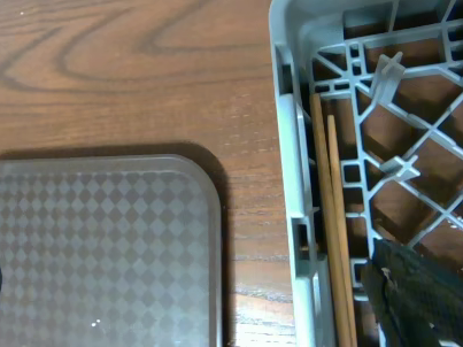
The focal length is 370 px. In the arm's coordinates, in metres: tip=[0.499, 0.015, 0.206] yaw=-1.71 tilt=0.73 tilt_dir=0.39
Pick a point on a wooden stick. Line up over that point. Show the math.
Wooden stick: pixel (339, 290)
Spot straight below the gripper: (291, 230)
Gap right in the picture ~ 0.032 m
Gap up in the picture ~ -0.037 m
Picture right, in the arm's axes = (cos(yaw), sin(yaw)) = (cos(-1.71), sin(-1.71)) = (-0.139, -0.990)
Picture up, in the arm's axes = (-sin(yaw), cos(yaw)) = (0.990, -0.139)
Move = gap right * picture right + gap up * picture up = 0.032 * (-0.139, -0.990) + (-0.037) * (0.990, -0.139) = (-0.041, -0.027) m
New position = tip + move = (0.499, 0.015) + (-0.041, -0.027) = (0.458, -0.012) m
Distance to move = sqrt((-0.041)**2 + (-0.027)**2) = 0.049 m
Lined up to begin with (within 0.02 m)? 0.049 >= 0.02, so no
